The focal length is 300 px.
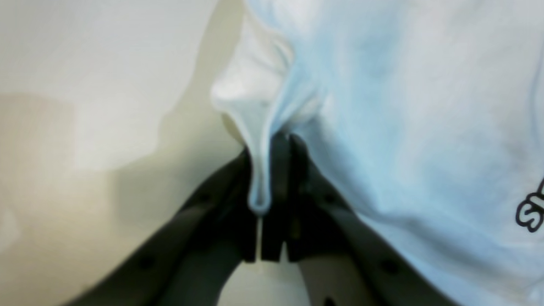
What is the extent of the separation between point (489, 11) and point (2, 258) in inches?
10.05

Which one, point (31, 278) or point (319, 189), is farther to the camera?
point (31, 278)

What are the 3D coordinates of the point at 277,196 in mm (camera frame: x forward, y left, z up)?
(96, -2, -14)

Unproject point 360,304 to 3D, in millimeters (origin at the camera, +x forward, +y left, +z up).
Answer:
(61, -18, -32)

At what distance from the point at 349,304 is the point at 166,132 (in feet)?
0.337

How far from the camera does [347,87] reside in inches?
5.28

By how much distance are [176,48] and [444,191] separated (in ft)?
0.468

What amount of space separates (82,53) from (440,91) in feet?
0.532

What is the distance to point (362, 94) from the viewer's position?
0.137 metres

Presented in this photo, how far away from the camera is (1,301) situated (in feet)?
0.411

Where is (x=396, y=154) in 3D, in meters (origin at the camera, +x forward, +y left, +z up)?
(0.140, -0.059, -0.001)

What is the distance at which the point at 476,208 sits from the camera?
150 millimetres

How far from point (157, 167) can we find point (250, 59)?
0.062 meters

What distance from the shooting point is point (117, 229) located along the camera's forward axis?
0.132 metres

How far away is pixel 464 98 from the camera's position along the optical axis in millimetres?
147

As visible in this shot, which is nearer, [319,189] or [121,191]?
[319,189]

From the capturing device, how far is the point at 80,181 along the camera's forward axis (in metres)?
0.128

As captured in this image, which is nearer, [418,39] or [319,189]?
[319,189]

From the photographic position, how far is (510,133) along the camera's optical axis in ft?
0.498

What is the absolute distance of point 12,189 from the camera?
123 mm

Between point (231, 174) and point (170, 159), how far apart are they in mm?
50
